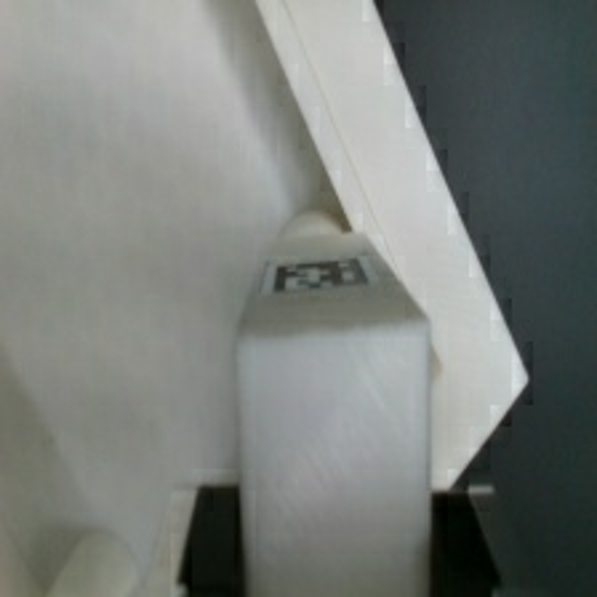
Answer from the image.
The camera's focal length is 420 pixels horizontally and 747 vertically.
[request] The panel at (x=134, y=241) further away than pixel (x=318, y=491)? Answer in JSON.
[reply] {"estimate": true}
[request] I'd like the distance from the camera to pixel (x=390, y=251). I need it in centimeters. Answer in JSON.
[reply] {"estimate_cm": 12.6}
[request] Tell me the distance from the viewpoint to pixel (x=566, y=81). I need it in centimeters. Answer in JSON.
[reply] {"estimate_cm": 14.8}
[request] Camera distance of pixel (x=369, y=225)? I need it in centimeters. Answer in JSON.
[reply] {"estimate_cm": 12.5}
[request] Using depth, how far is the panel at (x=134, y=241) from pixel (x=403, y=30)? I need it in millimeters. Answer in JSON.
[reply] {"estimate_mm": 104}
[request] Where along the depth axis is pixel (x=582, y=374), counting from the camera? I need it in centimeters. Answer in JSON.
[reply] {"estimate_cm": 16.0}
